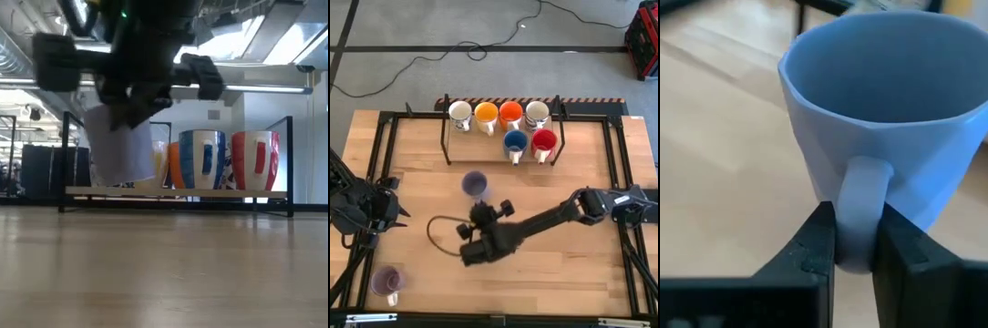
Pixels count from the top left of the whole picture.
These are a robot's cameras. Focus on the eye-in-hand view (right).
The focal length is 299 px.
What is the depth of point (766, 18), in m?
0.437
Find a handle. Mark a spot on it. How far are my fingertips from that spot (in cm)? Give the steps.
Where the fingertips would meet: pixel (846, 215), depth ≈ 10.9 cm
Handle: pixel (857, 214), depth ≈ 8.8 cm
Ahead = object depth − fingertip depth = 8.8 − 10.9 = -2.1 cm
Right of the fingertips ≈ 0.1 cm
Down from the fingertips ≈ -0.4 cm
Straight-line distance = √(ahead² + right² + down²) = √((-2.1)² + 0.1² + (-0.4)²) = 2.1 cm
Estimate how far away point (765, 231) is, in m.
0.220
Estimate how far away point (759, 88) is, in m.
0.330
